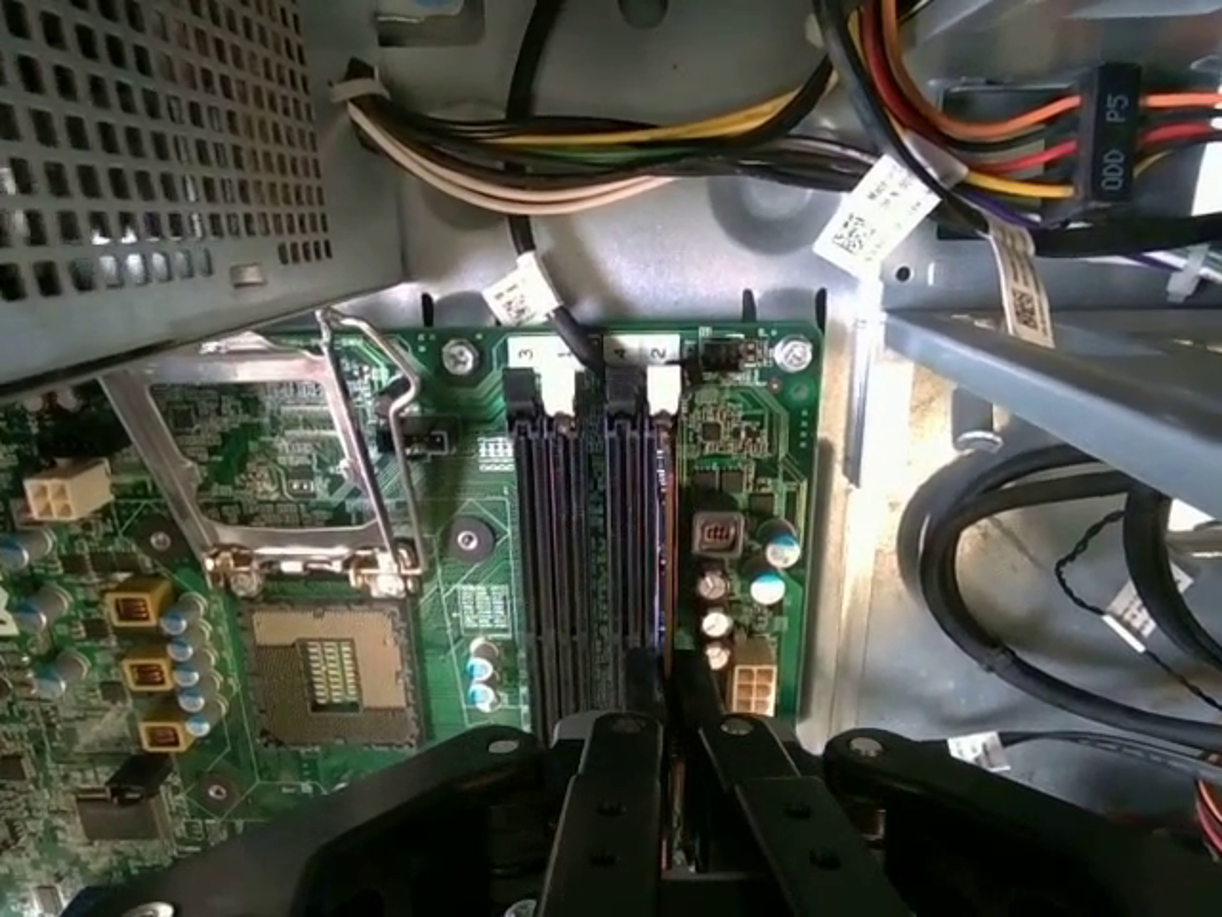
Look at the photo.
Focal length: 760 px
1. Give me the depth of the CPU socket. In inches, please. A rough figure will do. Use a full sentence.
The camera is separated from the CPU socket by 8 inches.
